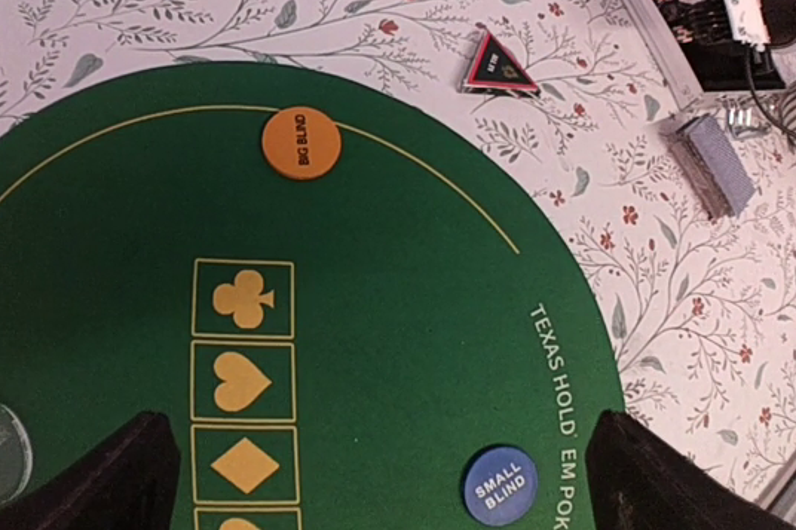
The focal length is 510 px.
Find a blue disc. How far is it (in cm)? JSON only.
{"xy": [499, 490], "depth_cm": 25.0}
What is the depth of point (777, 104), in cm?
47.5
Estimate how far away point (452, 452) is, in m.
0.258
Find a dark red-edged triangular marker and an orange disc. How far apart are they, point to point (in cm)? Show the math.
Dark red-edged triangular marker: at (496, 72), depth ~ 36.1 cm
Orange disc: at (302, 141), depth ~ 30.5 cm
Difference in the image plane ~ 14.5 cm
Depth difference = 36.1 - 30.5 = 5.6 cm
Straight-line distance = sqrt(difference in the image plane**2 + depth difference**2) = sqrt(14.5**2 + 5.6**2) = 15.5 cm
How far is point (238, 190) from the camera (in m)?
0.287
